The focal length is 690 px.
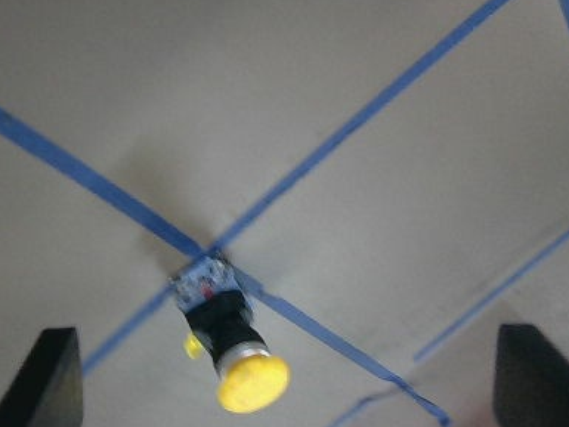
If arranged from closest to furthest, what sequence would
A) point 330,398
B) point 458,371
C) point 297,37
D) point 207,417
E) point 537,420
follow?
1. point 537,420
2. point 297,37
3. point 207,417
4. point 330,398
5. point 458,371

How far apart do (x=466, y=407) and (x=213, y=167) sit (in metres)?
0.422

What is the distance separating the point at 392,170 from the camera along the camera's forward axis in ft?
1.315

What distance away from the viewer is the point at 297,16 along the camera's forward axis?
0.306 meters

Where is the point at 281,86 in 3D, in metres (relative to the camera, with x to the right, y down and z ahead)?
(-0.001, -0.061, 0.327)

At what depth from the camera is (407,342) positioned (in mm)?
537

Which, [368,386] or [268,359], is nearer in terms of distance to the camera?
[268,359]

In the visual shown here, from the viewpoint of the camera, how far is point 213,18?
288mm

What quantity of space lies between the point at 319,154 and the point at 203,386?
0.190 meters

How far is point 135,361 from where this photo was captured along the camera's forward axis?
0.418m

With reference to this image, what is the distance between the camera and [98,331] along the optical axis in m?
0.388

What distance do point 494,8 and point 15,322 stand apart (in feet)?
0.967

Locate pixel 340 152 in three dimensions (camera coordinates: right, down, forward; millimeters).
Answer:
(30, -33, 374)

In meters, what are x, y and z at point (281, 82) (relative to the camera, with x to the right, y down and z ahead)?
(-0.001, -0.062, 0.325)

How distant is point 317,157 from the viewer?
0.369 meters

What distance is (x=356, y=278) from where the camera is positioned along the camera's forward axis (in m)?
0.457

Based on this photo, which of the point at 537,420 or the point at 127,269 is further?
the point at 127,269

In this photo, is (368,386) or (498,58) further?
(368,386)

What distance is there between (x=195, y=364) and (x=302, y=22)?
23.7 cm

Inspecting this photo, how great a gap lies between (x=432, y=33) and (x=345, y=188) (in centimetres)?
9.8

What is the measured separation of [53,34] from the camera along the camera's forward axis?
0.864ft

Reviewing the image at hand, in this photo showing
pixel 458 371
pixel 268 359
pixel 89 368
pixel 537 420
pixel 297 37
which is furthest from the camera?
pixel 458 371
